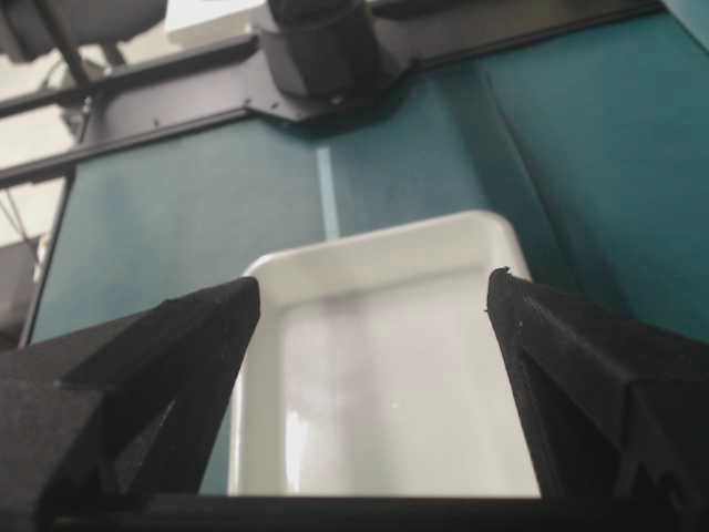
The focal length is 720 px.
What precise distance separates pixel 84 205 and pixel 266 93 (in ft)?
0.786

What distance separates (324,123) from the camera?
0.788 m

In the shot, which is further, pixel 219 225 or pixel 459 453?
pixel 219 225

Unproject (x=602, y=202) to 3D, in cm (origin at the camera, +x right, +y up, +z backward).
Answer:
(21.4, 6.3, -61.3)

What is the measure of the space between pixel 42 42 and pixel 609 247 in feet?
5.994

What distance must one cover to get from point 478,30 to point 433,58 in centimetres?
7.0

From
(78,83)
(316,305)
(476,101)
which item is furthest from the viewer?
(78,83)

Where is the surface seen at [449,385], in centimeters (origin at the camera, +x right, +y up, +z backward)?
(7.1, -7.8, -51.7)

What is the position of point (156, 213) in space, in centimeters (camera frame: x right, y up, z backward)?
(-20.2, 6.6, -75.0)

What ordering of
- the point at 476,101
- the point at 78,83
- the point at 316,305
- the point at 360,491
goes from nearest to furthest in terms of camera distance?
the point at 360,491, the point at 316,305, the point at 476,101, the point at 78,83

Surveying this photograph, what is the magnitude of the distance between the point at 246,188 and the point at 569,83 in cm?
34.7

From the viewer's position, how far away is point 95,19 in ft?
6.638

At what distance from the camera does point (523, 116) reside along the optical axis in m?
0.713

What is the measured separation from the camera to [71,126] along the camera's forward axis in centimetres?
96.3

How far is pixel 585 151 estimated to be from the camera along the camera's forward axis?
65.9cm

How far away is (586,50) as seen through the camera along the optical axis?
764 mm

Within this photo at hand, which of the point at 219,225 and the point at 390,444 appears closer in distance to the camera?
the point at 390,444

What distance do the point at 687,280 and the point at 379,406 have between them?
24.9 cm

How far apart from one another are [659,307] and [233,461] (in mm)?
324

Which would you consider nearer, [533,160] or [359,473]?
[359,473]

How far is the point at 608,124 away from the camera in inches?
26.63

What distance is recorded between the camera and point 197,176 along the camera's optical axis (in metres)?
0.778

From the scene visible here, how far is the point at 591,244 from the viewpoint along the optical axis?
1.917 feet
